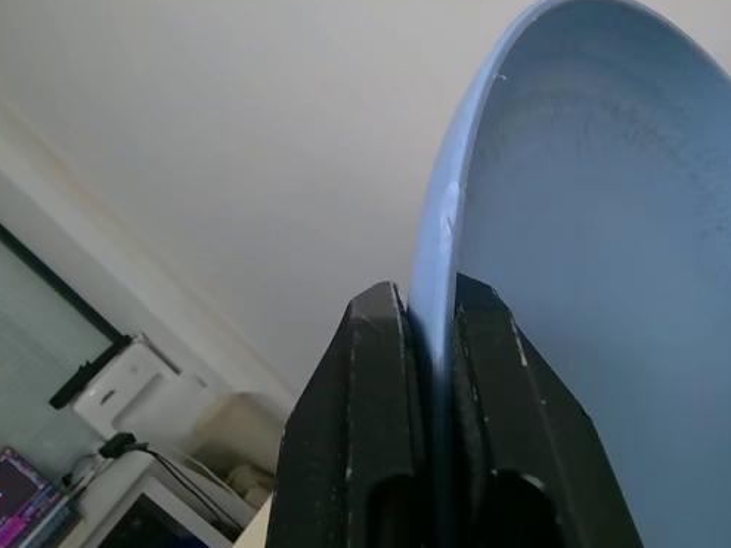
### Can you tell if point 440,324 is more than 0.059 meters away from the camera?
Yes.

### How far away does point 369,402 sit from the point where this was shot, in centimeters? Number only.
6.5

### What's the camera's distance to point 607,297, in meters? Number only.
0.152

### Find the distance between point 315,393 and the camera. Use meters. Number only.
0.069

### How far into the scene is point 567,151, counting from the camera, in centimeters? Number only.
14.6

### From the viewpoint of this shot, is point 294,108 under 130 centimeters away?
Yes.

